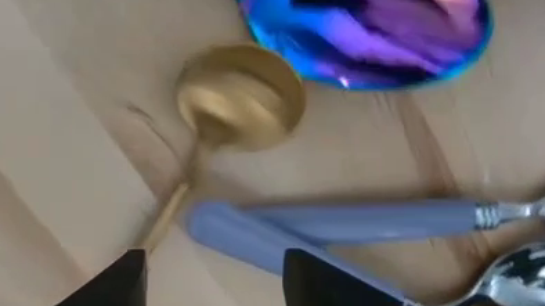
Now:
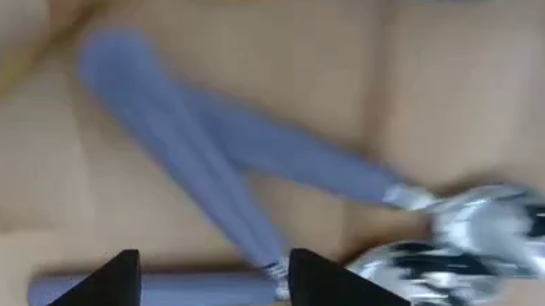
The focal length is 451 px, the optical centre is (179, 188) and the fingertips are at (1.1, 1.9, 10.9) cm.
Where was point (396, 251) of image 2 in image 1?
[506, 264]
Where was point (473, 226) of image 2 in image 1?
out of view
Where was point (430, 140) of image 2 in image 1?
[502, 155]
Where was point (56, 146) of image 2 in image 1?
[194, 278]
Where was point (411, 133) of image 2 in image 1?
[478, 158]
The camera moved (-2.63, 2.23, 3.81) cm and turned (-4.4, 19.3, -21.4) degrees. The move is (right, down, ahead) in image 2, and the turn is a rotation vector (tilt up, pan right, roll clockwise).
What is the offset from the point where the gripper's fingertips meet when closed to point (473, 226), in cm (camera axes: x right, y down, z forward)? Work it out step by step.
Match in image 1: out of view, so can't triangulate
Estimated depth: about 14.7 cm
Right of the camera = (x - centre x) * depth / focal length = (473 - 179) * 14.7 / 451 = 9.6 cm
Down from the camera = (y - centre y) * depth / focal length = (226 - 188) * 14.7 / 451 = 1.2 cm
From the fingertips = (right, down, depth) - fingertips = (9.6, 1.2, 14.7) - (1.1, 1.9, 10.9) = (8.5, -0.7, 3.8) cm
Would the fingertips close on that exact spot? no
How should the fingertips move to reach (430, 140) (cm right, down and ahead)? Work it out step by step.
Match in image 1: (502, 155)
Lens distortion: small
Corrected for the turn = (502, 155) rotated by (4.4, -19.3, 21.4) degrees = (311, 205)
Disparity in x = 311 - 430 = -119 px
Pixels from centre = 311 - 179 = 132 px
Depth = (focal length * move right - pixels from centre * move ahead) / disparity = (451 * (-2.63) - 132 * 3.81) / (-119) = (-1186.13 - 502.92) / (-119) = -1689.05 / (-119) = 14.2 cm
Right of the camera = (x - centre x) * depth / focal length = (430 - 179) * 14.2 / 451 = 7.9 cm
Down from the camera = (y - centre y) * depth / focal length = (140 - 188) * 14.2 / 451 = -1.5 cm
From the fingertips = (right, down, depth) - fingertips = (7.9, -1.5, 14.2) - (1.1, 1.9, 10.9) = (6.8, -3.4, 3.3) cm
Would the fingertips close on that exact spot? no
